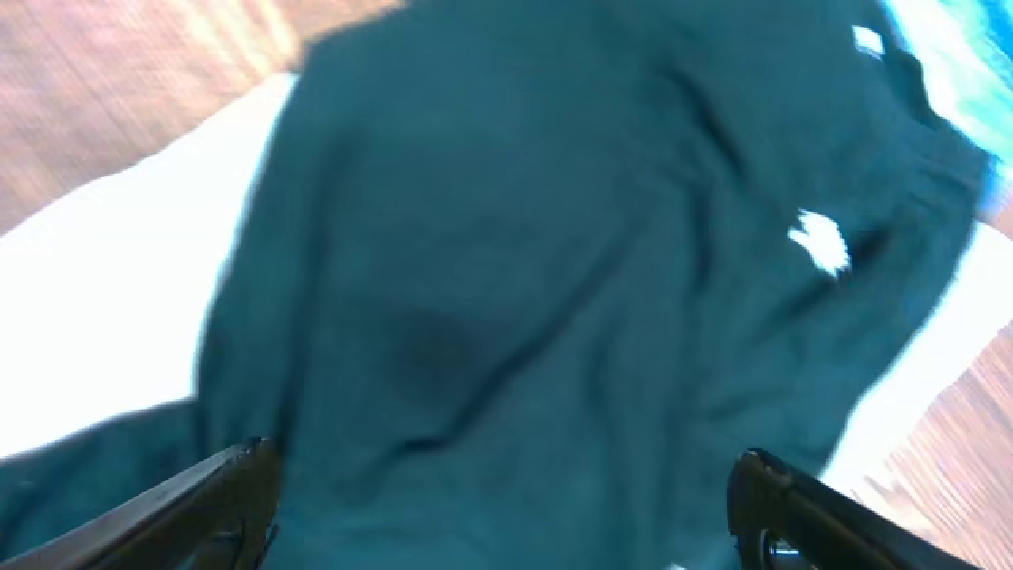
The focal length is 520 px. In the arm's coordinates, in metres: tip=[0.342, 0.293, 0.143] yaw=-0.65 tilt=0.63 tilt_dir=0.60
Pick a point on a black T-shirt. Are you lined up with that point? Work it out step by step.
Black T-shirt: pixel (532, 319)
Where the gripper would land if it went straight down: (439, 405)
Gap right in the image: about 0.038 m
Gap up in the image: about 0.035 m
Image right, in the arm's axes = (cos(yaw), sin(yaw)) = (cos(-0.65), sin(-0.65)) = (0.796, -0.605)
Image up, in the arm's axes = (-sin(yaw), cos(yaw)) = (0.605, 0.796)
Move = gap right * image right + gap up * image up = 0.038 * (0.796, -0.605) + 0.035 * (0.605, 0.796) = (0.051, 0.005) m
Target = tip + move = (0.342, 0.293) + (0.051, 0.005) = (0.393, 0.298) m
Length of the move = sqrt(0.051^2 + 0.005^2) = 0.051 m
Lined up (within 0.02 m)? 0.051 >= 0.02, so no
